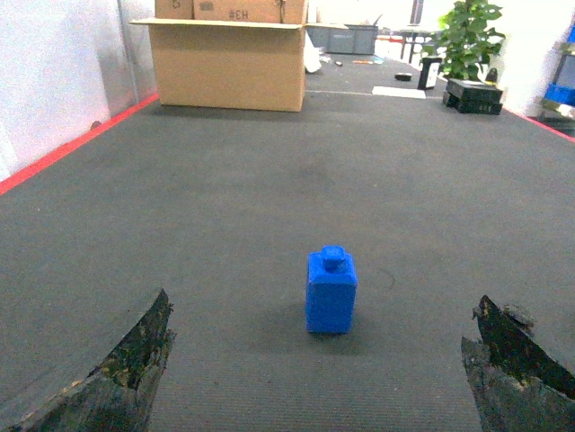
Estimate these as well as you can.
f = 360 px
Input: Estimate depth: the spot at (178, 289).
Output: About 42.7 cm from the camera.
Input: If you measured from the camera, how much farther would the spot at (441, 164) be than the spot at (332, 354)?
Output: Just about 46.8 cm.
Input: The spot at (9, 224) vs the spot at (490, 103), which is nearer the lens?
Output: The spot at (9, 224) sits closer.
